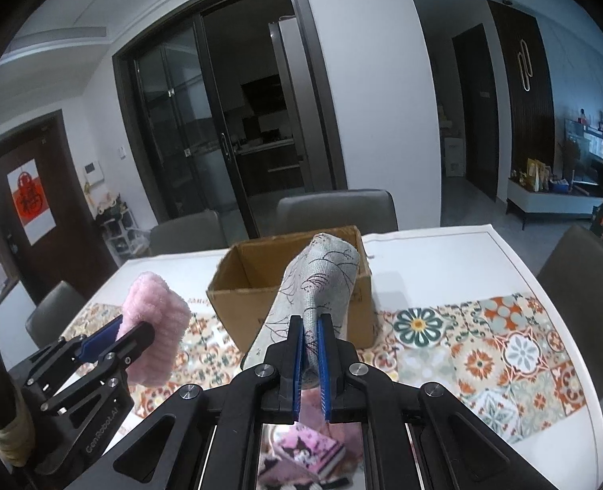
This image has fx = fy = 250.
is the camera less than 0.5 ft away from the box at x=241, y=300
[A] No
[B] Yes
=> [A]
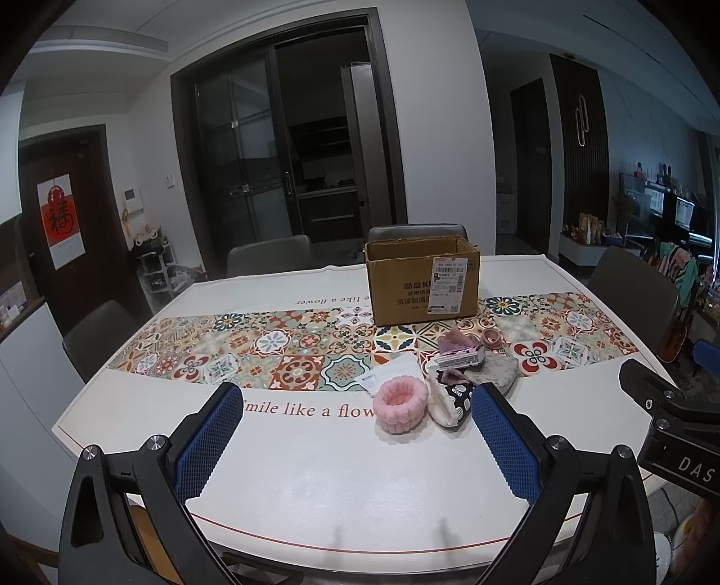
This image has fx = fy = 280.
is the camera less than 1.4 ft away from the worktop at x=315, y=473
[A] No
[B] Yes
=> [B]
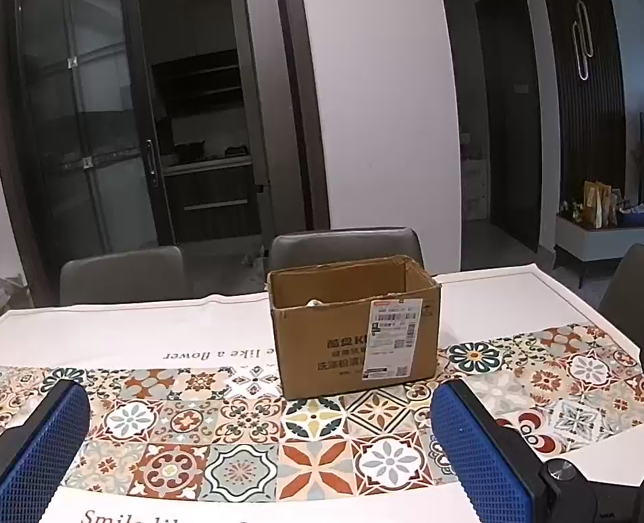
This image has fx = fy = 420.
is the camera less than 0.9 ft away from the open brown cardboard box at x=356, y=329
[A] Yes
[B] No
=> [B]
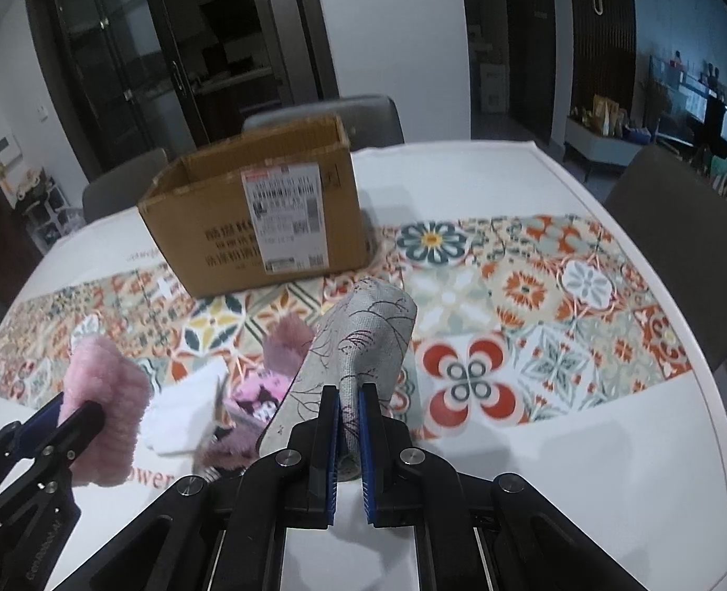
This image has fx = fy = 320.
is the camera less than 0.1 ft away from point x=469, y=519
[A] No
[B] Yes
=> [A]
